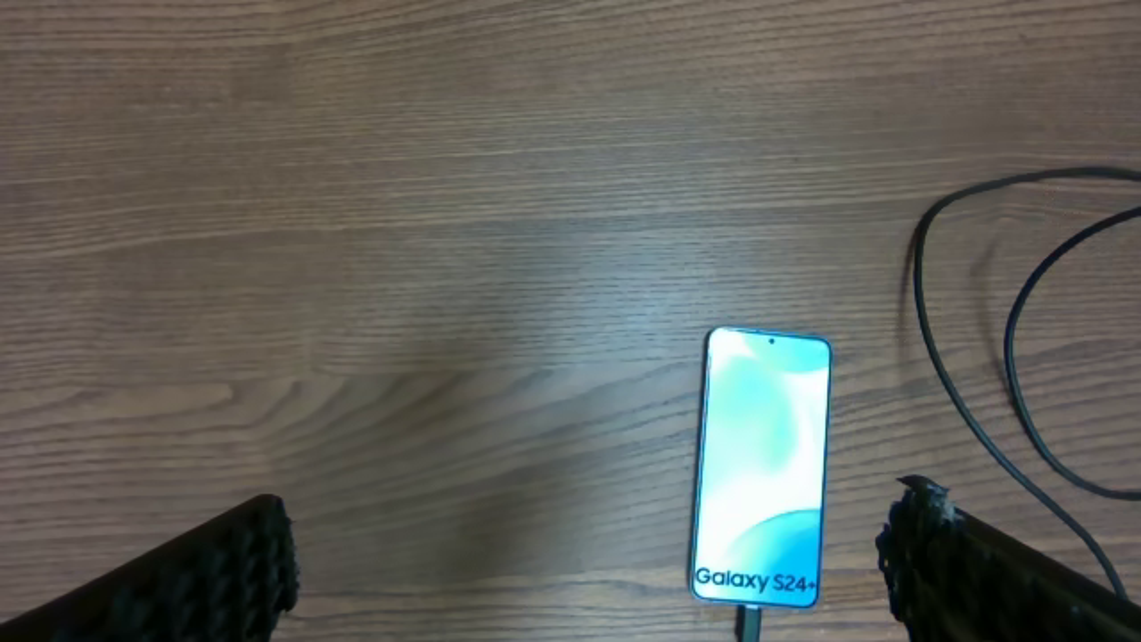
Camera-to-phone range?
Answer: about 34.1 centimetres
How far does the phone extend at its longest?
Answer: about 15.8 centimetres
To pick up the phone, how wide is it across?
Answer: about 7.5 centimetres
